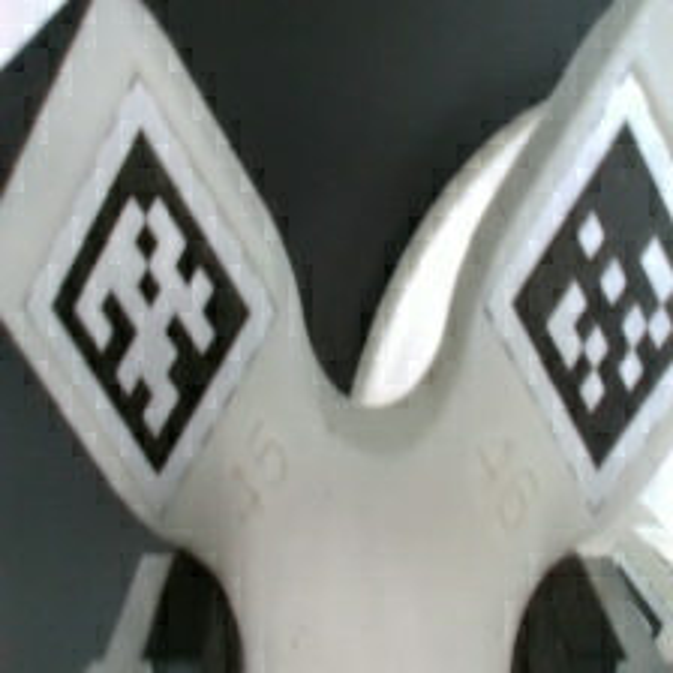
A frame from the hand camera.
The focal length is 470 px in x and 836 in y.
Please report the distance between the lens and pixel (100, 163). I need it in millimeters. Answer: 63 mm
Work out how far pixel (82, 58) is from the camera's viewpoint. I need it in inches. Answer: 2.4 in
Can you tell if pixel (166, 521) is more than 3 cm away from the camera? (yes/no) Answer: Yes
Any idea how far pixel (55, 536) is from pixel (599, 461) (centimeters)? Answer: 17.8 cm
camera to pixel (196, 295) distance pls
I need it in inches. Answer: 2.6 in
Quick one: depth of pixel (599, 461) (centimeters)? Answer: 7.0 cm
